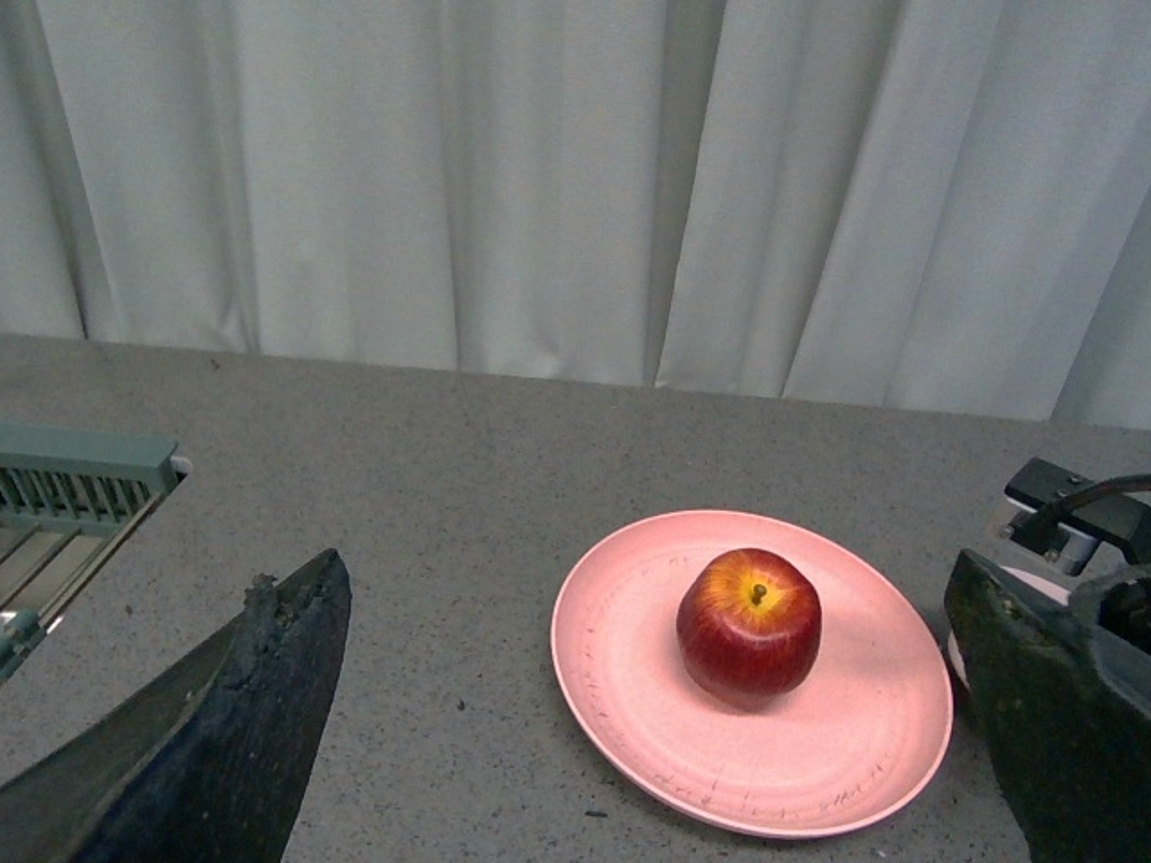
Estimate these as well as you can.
**Were the photo reflected across its horizontal midline, where would the apple end up, left or right? Format: JSON**
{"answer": "right"}

**Dragging the apple to the left in the image: away from the centre or toward the centre? Format: JSON**
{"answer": "toward the centre"}

